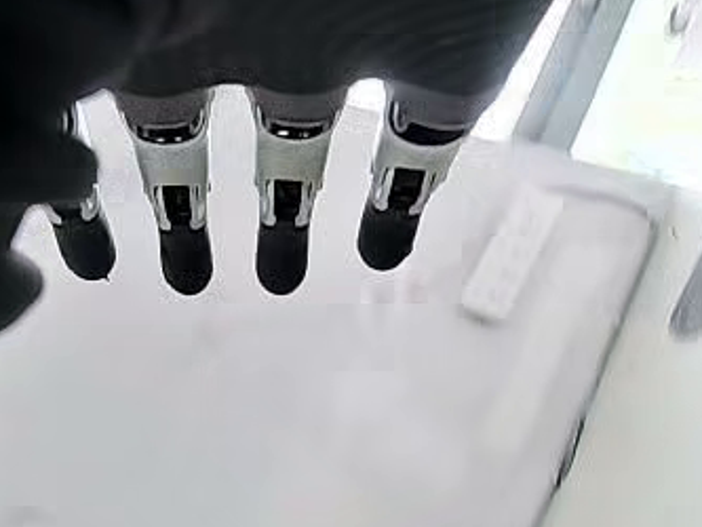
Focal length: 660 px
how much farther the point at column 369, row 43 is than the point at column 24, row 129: 0.026 m
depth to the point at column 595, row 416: 0.766 m
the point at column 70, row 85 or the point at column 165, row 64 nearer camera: The point at column 70, row 85
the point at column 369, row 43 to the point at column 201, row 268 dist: 0.115 m
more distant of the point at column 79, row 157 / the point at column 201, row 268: The point at column 201, row 268
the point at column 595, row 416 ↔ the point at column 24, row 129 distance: 0.785 m
